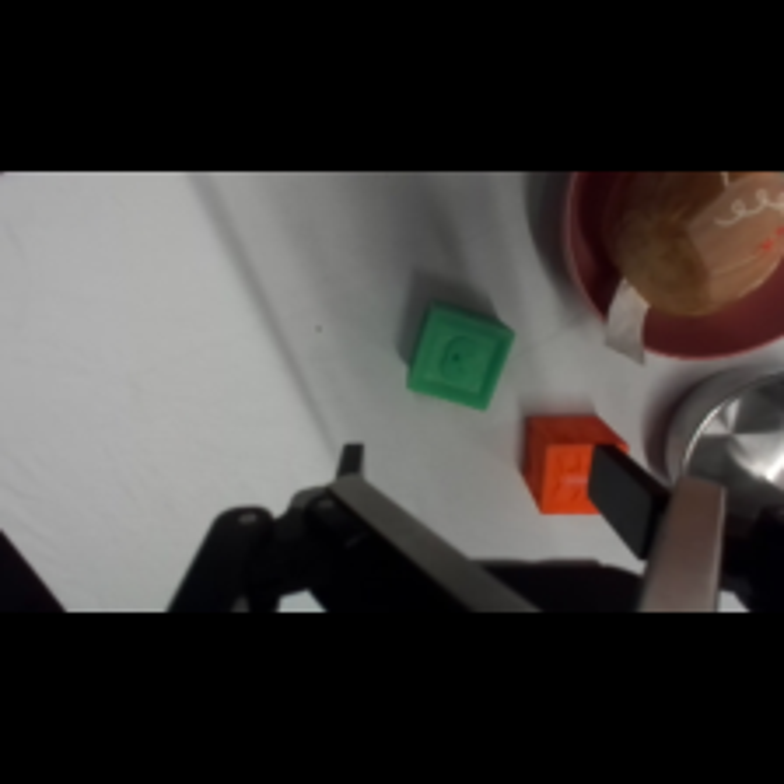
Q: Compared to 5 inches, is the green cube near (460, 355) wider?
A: No
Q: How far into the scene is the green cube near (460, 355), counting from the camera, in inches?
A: 11
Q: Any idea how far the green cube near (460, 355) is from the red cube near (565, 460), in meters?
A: 0.10
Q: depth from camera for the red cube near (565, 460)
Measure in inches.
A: 12
